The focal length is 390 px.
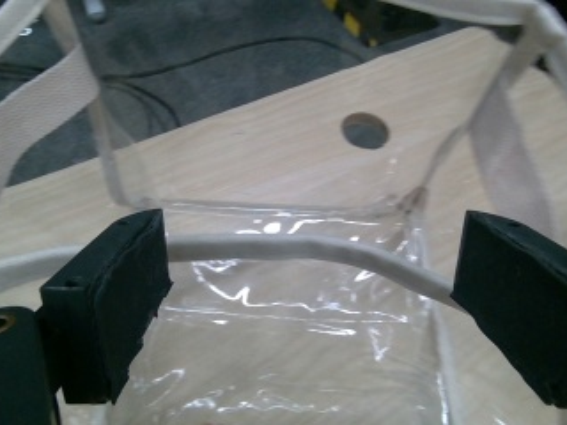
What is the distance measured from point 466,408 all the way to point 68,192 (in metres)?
0.361

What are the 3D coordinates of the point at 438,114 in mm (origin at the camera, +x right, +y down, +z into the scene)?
(166, -106, 414)

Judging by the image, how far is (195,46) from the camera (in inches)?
54.70

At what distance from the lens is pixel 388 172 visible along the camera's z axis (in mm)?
370

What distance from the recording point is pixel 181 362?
27.3cm

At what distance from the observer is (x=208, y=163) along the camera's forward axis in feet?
1.184

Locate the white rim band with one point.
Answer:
(302, 247)

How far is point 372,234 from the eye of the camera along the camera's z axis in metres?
0.335

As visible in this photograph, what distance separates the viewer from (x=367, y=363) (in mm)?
282

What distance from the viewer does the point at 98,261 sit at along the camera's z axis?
7.0cm

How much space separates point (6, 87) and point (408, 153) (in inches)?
53.59

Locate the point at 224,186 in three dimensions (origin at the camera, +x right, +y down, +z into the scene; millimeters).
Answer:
(-54, -23, 349)

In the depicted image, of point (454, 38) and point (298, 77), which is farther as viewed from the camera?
point (298, 77)

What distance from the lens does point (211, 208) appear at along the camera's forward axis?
13.28 inches

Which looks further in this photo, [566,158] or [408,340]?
[566,158]

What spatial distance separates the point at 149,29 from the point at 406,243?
1.431m

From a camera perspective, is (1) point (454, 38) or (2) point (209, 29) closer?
(1) point (454, 38)

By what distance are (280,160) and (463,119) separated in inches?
8.11
